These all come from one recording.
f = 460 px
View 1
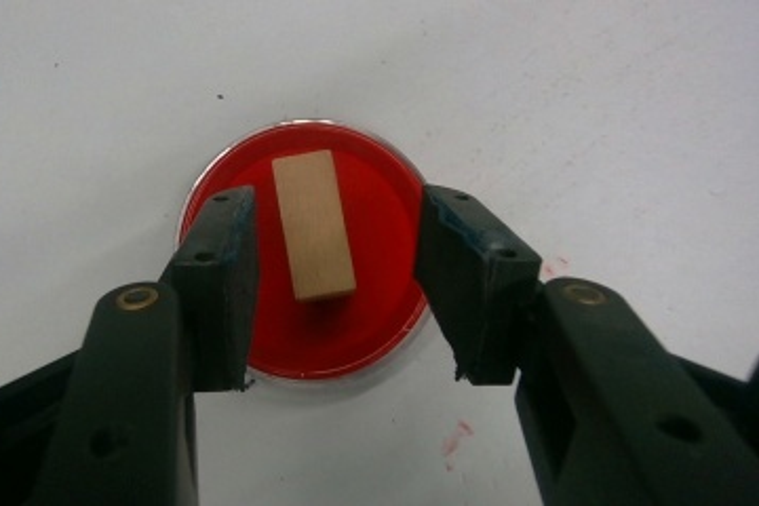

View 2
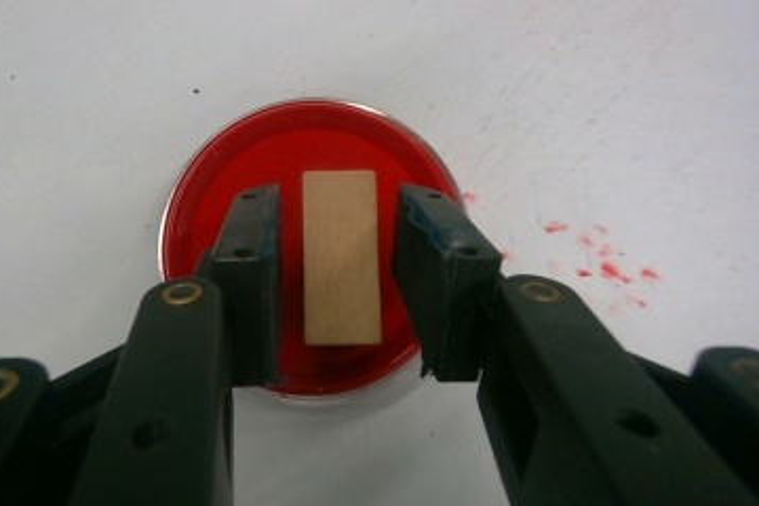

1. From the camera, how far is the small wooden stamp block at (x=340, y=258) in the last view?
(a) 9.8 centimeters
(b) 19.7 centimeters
(a)
